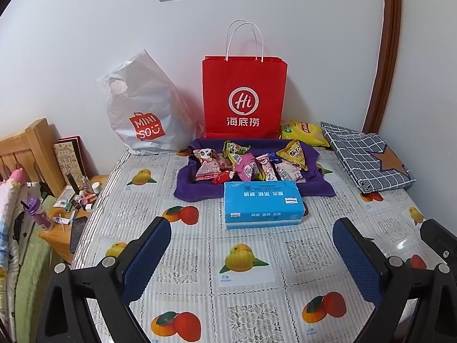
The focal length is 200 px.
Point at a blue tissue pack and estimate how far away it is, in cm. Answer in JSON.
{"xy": [252, 204], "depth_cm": 37.3}
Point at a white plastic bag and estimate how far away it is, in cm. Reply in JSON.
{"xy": [147, 111], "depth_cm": 46.9}
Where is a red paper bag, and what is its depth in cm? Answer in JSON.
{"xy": [243, 89], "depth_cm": 52.6}
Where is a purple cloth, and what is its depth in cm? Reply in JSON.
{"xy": [190, 191], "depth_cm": 43.0}
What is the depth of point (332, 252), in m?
0.35
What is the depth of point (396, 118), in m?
0.63
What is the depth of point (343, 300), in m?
0.26
